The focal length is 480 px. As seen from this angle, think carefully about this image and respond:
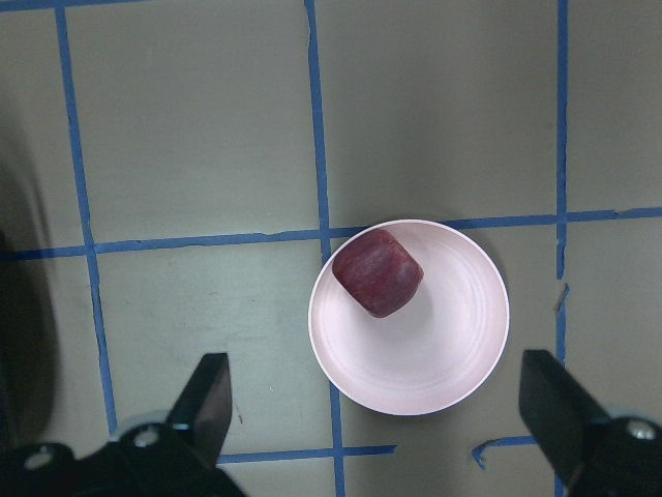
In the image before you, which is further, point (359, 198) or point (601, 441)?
point (359, 198)

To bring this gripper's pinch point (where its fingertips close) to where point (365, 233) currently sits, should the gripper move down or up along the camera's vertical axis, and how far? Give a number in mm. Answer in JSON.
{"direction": "up", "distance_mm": 51}

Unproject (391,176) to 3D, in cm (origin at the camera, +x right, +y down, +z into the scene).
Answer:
(5.2, -7.0, 48.4)

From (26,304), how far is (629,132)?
0.636m

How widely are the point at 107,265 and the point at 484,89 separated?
41.7 centimetres

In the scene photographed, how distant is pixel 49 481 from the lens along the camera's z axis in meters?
0.087

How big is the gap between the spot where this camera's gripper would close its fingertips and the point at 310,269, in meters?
0.340

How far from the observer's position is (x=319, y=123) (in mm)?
476

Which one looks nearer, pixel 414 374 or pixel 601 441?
pixel 601 441

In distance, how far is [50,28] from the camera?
462 mm

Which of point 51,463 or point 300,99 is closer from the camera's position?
point 51,463

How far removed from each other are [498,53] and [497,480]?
17.65 inches

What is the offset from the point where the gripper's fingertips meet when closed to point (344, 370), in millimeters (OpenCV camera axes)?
(-6, 89, 340)

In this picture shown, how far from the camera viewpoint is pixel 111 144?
18.80 inches

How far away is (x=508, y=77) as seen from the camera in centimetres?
47.0

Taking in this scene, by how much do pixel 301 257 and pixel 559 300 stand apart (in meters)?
0.270

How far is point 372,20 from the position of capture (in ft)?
1.518

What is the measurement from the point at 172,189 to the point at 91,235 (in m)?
0.096

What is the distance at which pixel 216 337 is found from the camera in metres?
0.506

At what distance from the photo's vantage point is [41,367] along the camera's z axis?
50.9 cm

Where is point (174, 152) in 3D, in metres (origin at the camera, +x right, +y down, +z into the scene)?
(-0.164, -0.093, 0.479)

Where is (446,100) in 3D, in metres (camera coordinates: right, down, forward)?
(0.104, -0.143, 0.473)

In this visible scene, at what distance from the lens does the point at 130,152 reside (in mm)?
479

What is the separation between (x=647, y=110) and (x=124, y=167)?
52.0cm

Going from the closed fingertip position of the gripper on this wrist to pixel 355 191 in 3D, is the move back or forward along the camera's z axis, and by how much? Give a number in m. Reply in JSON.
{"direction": "forward", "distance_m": 0.326}
